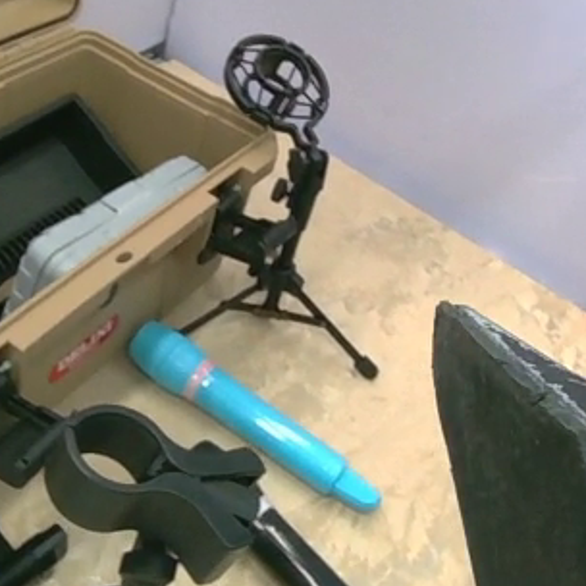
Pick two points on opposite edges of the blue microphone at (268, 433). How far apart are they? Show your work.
True size ≈ 23.4 cm
Endpoints: (135, 332), (370, 511)
Apparent size = √((370 - 135)² + (511 - 332)²) = 295 px
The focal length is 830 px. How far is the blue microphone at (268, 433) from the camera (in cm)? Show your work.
Depth = focal length · true size / apparent size = 830 · 23.4 / 295 = 65.8 cm
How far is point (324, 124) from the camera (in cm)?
105.6
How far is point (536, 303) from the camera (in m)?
0.892
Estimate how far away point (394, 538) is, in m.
0.635
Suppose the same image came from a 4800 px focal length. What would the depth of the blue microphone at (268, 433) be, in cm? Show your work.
Depth = focal length · true size / apparent size = 4800 · 23.4 / 295 = 380.7 cm
